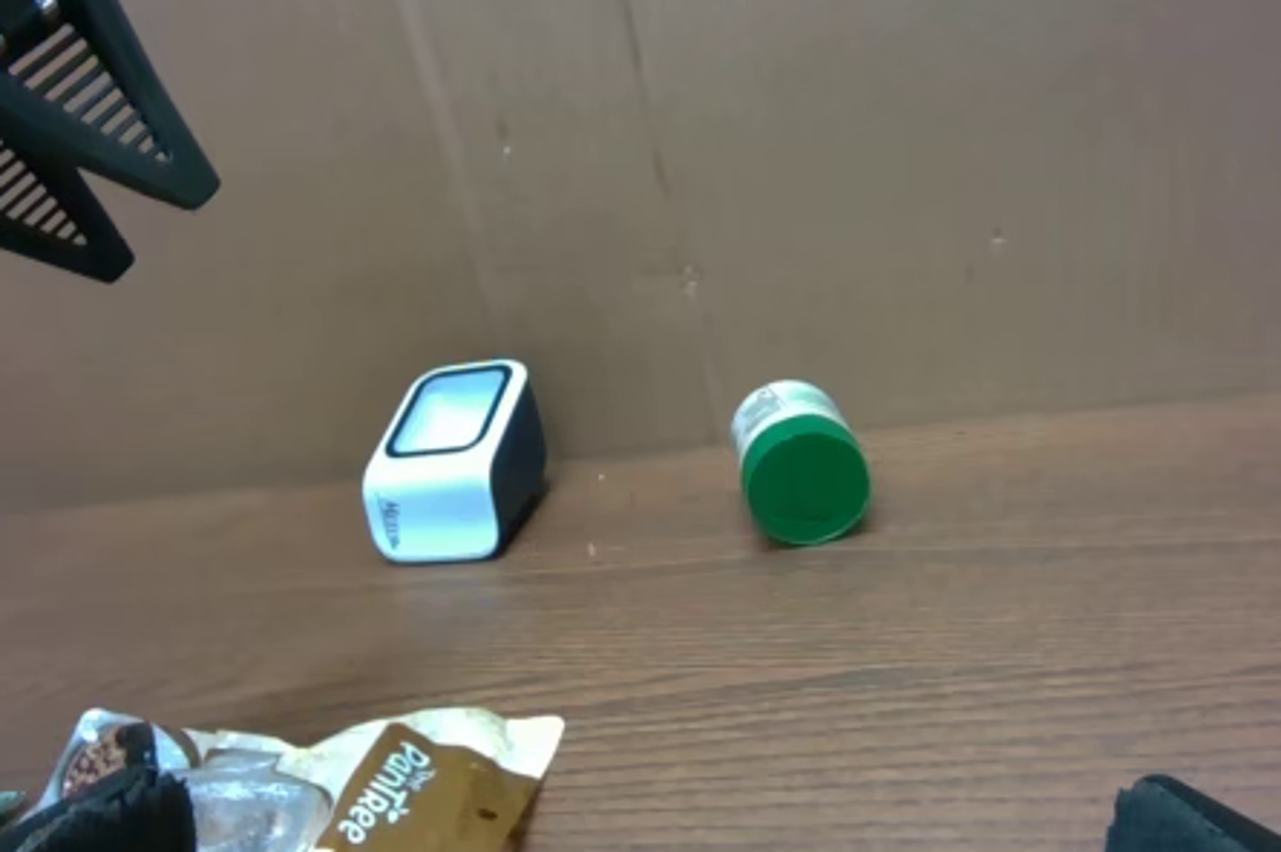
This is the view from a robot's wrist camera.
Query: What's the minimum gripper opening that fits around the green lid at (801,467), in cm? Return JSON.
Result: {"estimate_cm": 6.5}
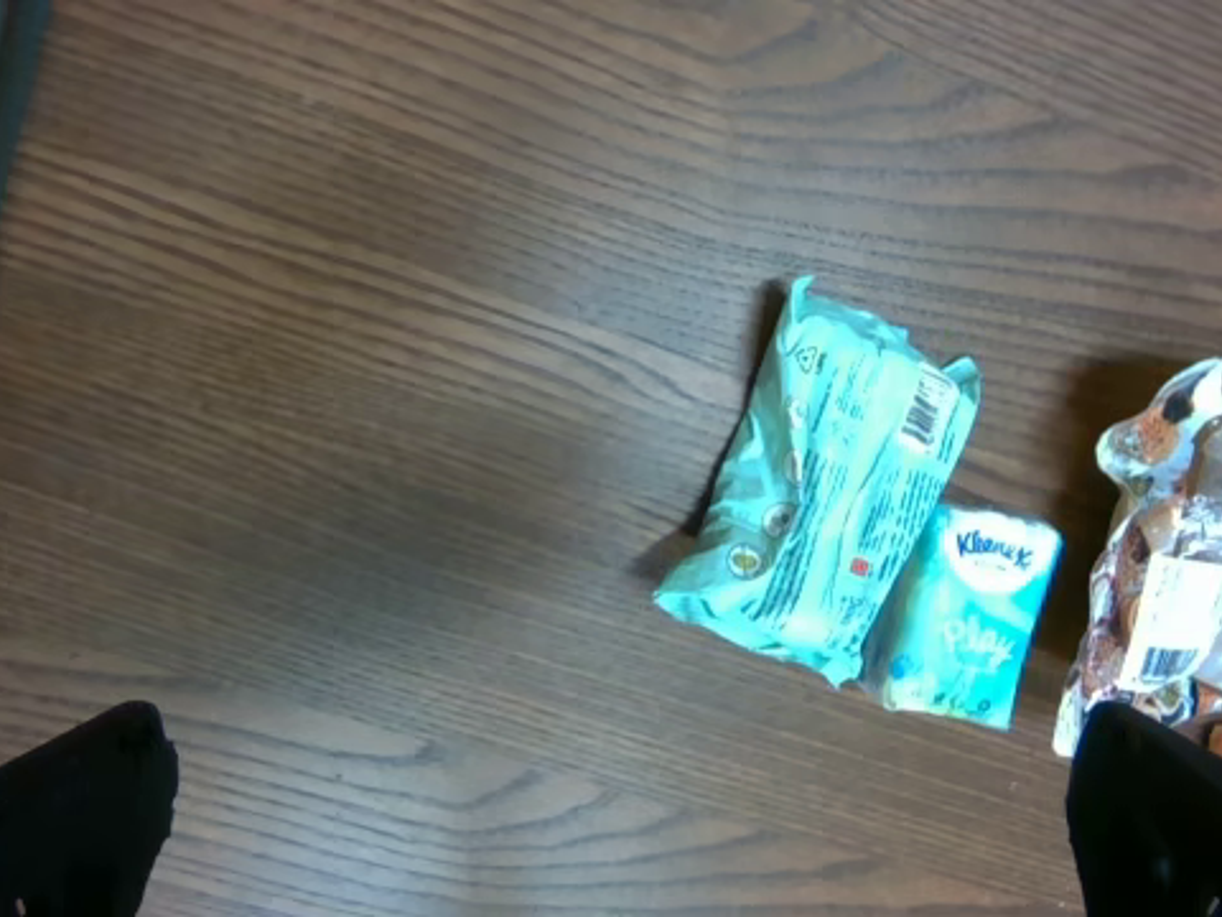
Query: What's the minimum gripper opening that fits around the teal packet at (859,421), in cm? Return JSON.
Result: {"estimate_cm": 6.9}
